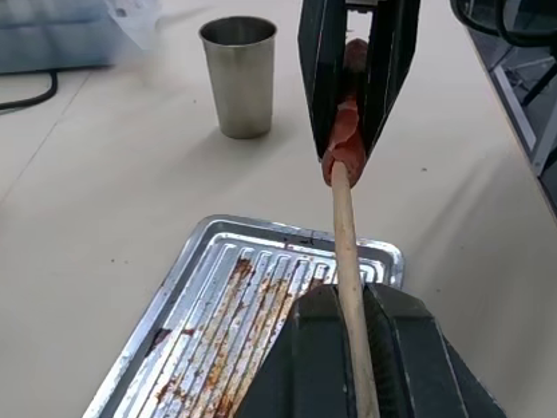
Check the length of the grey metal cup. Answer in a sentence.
Along its longest axis, the grey metal cup measures 98mm.
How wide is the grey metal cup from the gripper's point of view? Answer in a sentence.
A gripper closing on the grey metal cup needs an opening of about 50mm.
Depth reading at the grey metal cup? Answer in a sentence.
From the viewpoint of this photo, the grey metal cup is 437mm away.
